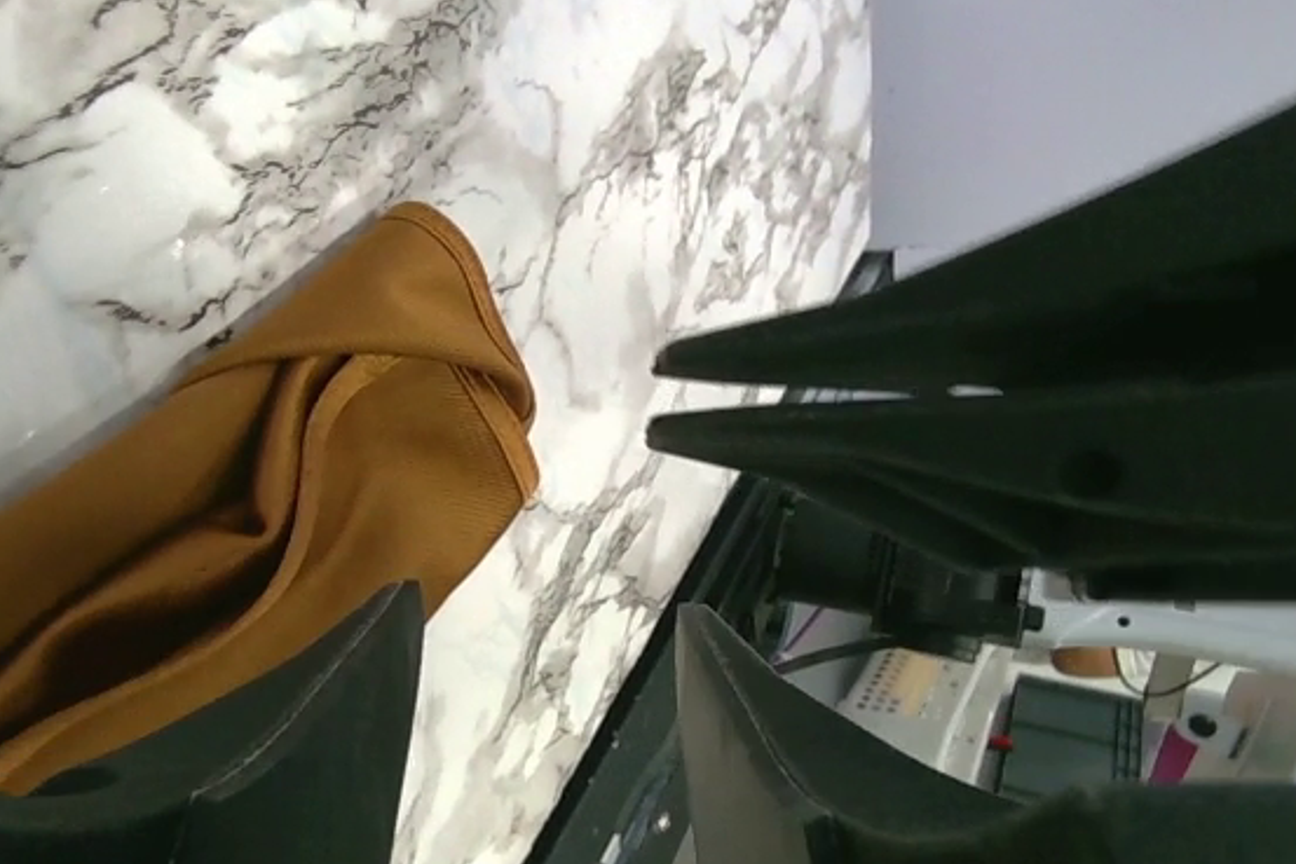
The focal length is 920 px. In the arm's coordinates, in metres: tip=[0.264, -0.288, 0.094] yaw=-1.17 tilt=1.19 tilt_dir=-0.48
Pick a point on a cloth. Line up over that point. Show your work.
Cloth: pixel (343, 455)
Going straight down, the gripper lands at: (310, 576)
Offset right in the image ≈ 0.026 m
Offset up in the image ≈ 0.018 m
Image right, in the arm's axes = (cos(yaw), sin(yaw)) = (cos(-1.17), sin(-1.17)) = (0.390, -0.921)
Image up, in the arm's axes = (-sin(yaw), cos(yaw)) = (0.921, 0.390)
Move = offset right * image right + offset up * image up = 0.026 * (0.390, -0.921) + 0.018 * (0.921, 0.390) = (0.027, -0.017) m
New position = tip + move = (0.264, -0.288) + (0.027, -0.017) = (0.291, -0.305) m
Length of the move = sqrt(0.027^2 + (-0.017)^2) = 0.032 m
Lined up to begin with (within 0.02 m)? 0.032 >= 0.02, so no
